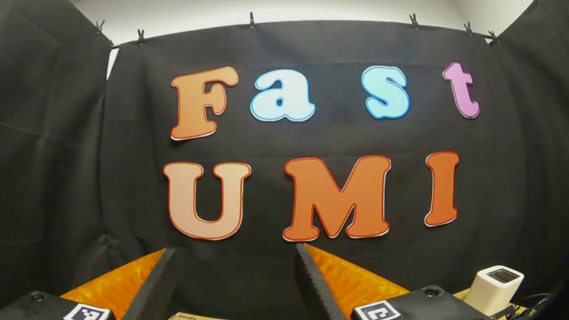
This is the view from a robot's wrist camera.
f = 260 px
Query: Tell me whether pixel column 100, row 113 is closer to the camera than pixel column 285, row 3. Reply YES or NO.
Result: YES
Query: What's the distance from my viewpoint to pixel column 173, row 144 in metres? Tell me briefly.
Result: Maybe 0.769 metres.
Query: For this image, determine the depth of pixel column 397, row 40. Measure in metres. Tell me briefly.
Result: Somewhere near 0.807 metres.
